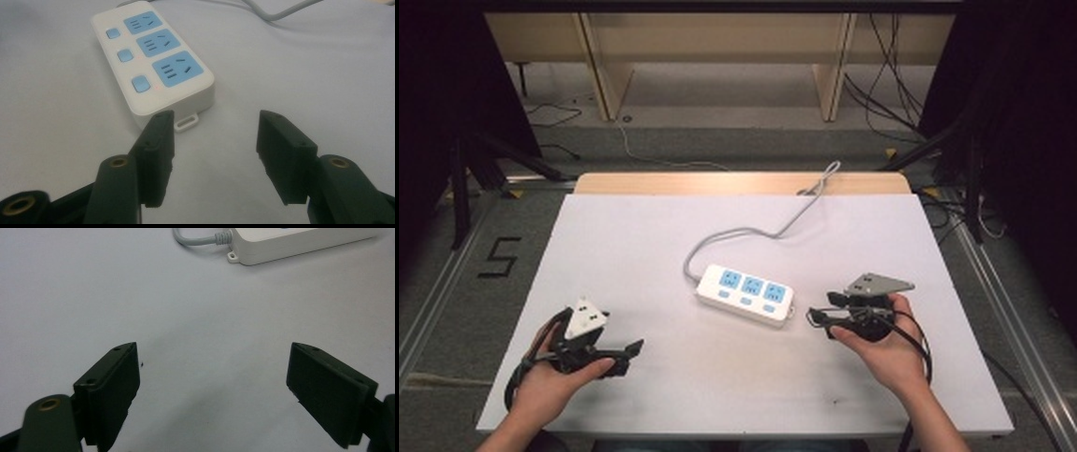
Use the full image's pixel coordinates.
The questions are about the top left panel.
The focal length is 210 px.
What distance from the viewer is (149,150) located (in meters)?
0.071

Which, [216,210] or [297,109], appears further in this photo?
[297,109]

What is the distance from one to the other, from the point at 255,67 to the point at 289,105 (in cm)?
5.5

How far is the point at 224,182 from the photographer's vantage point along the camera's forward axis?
14.7 cm

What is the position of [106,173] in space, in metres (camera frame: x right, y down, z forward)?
(-0.028, 0.019, 0.065)

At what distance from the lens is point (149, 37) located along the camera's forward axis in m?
0.202

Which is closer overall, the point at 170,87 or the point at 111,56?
the point at 170,87

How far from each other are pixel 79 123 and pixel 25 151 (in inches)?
1.76

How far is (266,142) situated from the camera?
0.091 m

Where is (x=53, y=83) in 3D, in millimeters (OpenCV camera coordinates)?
(-149, -30, 214)

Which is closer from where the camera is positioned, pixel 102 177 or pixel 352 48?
pixel 102 177

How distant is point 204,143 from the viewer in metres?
0.165

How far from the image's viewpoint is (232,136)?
6.59 inches

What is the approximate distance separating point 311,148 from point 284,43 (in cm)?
19.5

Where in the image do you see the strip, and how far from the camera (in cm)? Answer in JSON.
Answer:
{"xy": [152, 59], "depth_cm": 18.2}

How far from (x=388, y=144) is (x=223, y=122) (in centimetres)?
12.6

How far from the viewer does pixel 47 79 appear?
0.218 m

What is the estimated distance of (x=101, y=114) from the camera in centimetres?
18.7
